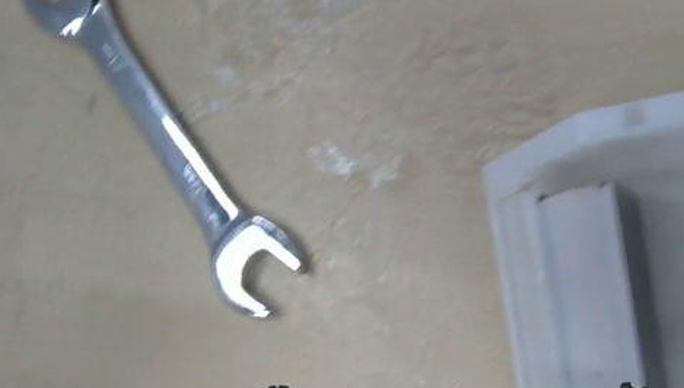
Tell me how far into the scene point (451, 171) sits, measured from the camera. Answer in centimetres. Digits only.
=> 27.9
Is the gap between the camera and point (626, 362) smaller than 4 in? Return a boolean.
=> false
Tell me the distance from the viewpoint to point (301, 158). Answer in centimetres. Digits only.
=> 30.9
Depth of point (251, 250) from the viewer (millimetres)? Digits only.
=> 308
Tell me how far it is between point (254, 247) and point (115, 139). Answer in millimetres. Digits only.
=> 99
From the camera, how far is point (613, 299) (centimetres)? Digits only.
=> 19.3
